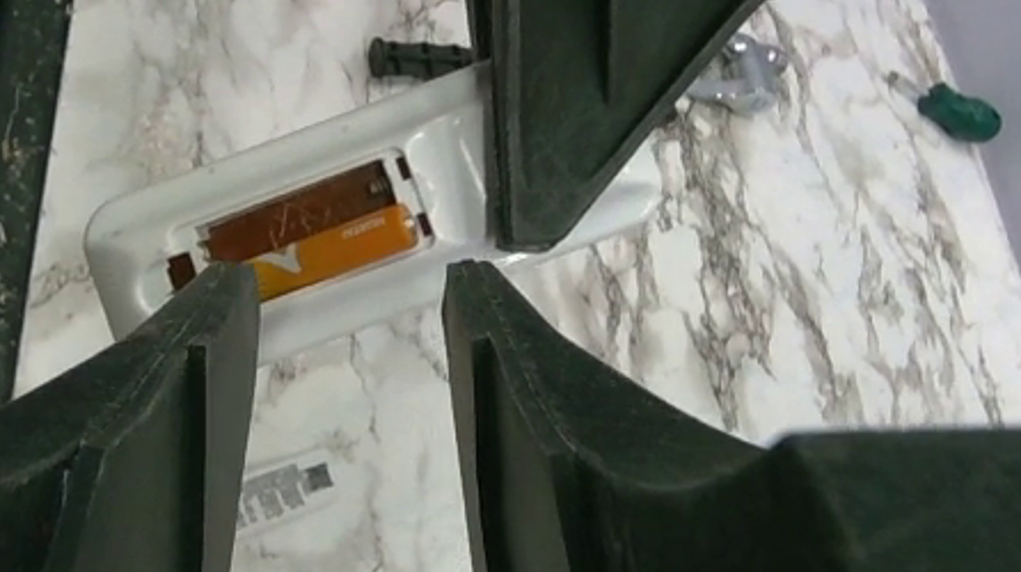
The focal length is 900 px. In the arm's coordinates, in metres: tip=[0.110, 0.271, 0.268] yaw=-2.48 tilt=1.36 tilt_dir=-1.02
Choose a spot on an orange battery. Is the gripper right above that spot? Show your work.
Orange battery: pixel (346, 245)
Spot straight below the gripper: (92, 471)
Offset right in the picture ~ 0.017 m
Offset up in the picture ~ 0.023 m
Picture right, in the arm's axes = (cos(yaw), sin(yaw)) = (cos(-2.48), sin(-2.48)) = (-0.789, -0.614)
Picture up, in the arm's axes = (-sin(yaw), cos(yaw)) = (0.614, -0.789)
Move = offset right * picture right + offset up * picture up = 0.017 * (-0.789, -0.614) + 0.023 * (0.614, -0.789) = (0.001, -0.029) m
New position = tip + move = (0.110, 0.271) + (0.001, -0.029) = (0.111, 0.242) m
Distance to move = sqrt(0.001**2 + (-0.029)**2) = 0.029 m
Lined up (within 0.02 m)? 0.029 >= 0.02, so no
